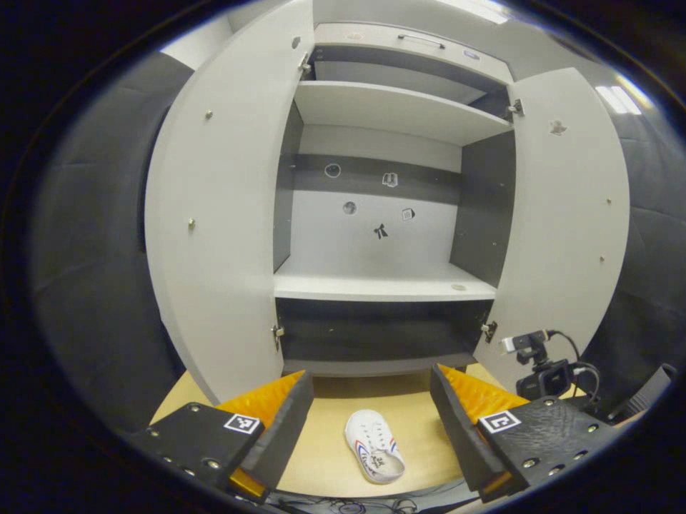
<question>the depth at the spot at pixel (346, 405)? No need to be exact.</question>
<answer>423 mm.</answer>
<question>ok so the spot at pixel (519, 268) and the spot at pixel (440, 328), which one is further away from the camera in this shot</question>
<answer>The spot at pixel (440, 328).</answer>
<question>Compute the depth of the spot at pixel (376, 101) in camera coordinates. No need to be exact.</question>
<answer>381 mm.</answer>
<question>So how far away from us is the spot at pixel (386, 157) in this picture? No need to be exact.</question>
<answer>558 mm.</answer>
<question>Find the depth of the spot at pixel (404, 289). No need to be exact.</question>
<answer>406 mm.</answer>
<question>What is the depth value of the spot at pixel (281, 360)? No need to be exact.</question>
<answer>404 mm.</answer>
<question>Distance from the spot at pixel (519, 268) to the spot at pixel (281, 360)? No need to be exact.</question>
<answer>515 mm.</answer>
